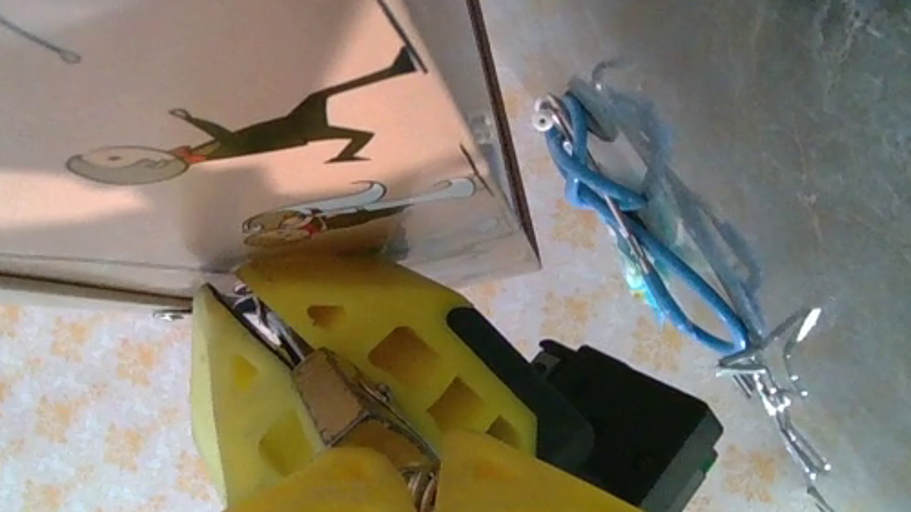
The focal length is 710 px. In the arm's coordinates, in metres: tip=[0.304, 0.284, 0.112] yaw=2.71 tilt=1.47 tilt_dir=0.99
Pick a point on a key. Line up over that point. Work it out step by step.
Key: at (412, 458)
Where the gripper would land: right of the picture
Offset right in the picture ≈ -0.007 m
Offset up in the picture ≈ 0.007 m
Picture right, in the arm's axes = (cos(yaw), sin(yaw)) = (cos(2.71), sin(2.71)) = (-0.908, 0.418)
Picture up, in the arm's axes = (-sin(yaw), cos(yaw)) = (-0.418, -0.908)
Move = offset right × picture right + offset up × picture up = -0.007 × (-0.908, 0.418) + 0.007 × (-0.418, -0.908) = (0.003, -0.009) m
New position = tip + move = (0.304, 0.284) + (0.003, -0.009) = (0.307, 0.275) m
Distance to move = √(0.003² + (-0.009)²) = 0.009 m
Lined up already (within 0.02 m)? 0.009 < 0.02, so yes
